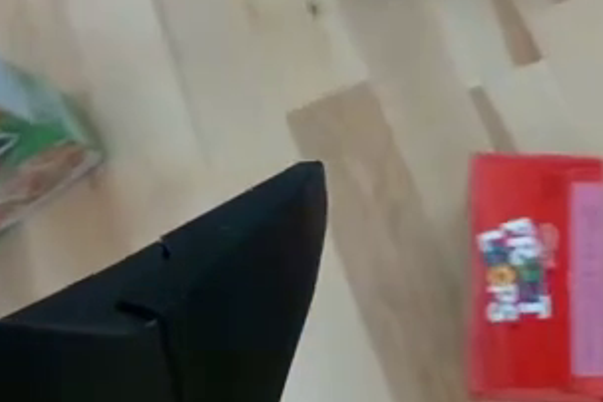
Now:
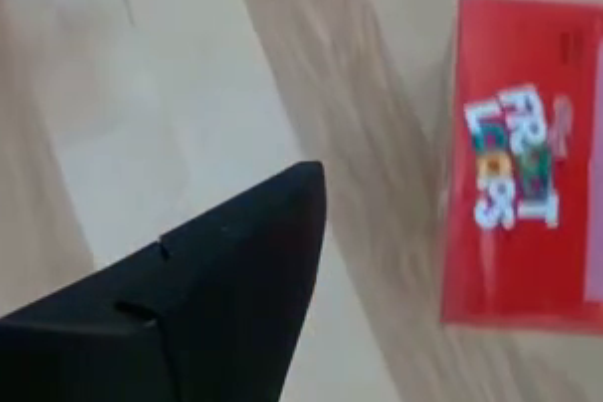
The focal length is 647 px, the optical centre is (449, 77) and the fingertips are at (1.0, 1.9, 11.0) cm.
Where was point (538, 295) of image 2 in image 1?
[537, 372]
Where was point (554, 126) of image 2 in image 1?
[543, 244]
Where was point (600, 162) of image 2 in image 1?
[577, 269]
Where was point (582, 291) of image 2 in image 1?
[569, 368]
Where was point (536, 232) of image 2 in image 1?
[533, 323]
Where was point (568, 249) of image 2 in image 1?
[557, 335]
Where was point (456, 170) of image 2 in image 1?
[474, 281]
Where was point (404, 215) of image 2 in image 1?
[435, 338]
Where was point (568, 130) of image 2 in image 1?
[554, 246]
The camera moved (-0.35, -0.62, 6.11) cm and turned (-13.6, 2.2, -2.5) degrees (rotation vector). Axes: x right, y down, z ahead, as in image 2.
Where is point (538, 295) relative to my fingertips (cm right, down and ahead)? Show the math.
Same point in image 1: (537, 372)
Lens distortion: small
Without the rotation = (537, 372) rotated by (13.6, -2.2, 2.5) degrees = (497, 204)
Shift in y = 204 - 295 = -91 px
Pixels from centre = 204 - 77 = 127 px
Depth = (focal length × move down - pixels from centre × move ahead) / shift = (647 × (-0.62) - 127 × 6.11) / (-91) = (-401.14 - 775.97) / (-91) = -1177.11 / (-91) = 12.9 cm
Right of the camera = (x - centre x) × depth / focal length = (538 - 449) × 12.9 / 647 = 1.8 cm
Down from the camera = (y - centre y) × depth / focal length = (295 - 77) × 12.9 / 647 = 4.3 cm
From the fingertips = (right, down, depth) - fingertips = (1.8, 4.3, 12.9) - (1.0, 1.9, 11.0) = (0.8, 2.4, 1.9) cm
Between the fingers? no
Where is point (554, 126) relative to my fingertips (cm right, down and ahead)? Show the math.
Same point in image 1: (543, 244)
Lens distortion: small
Without the rotation = (543, 244) rotated by (13.6, -2.2, 2.5) degrees = (511, 90)
Shift in x = 511 - 554 = -43 px
Pixels from centre = 511 - 449 = 62 px
Depth = (focal length × move right - pixels from centre × move ahead) / shift = (647 × (-0.35) - 62 × 6.11) / (-43) = (-226.45 - 378.82) / (-43) = -605.27 / (-43) = 14.1 cm
Right of the camera = (x - centre x) × depth / focal length = (554 - 449) × 14.1 / 647 = 2.3 cm
Down from the camera = (y - centre y) × depth / focal length = (126 - 77) × 14.1 / 647 = 1.1 cm
From the fingertips = (right, down, depth) - fingertips = (2.3, 1.1, 14.1) - (1.0, 1.9, 11.0) = (1.3, -0.8, 3.1) cm
Between the fingers? no
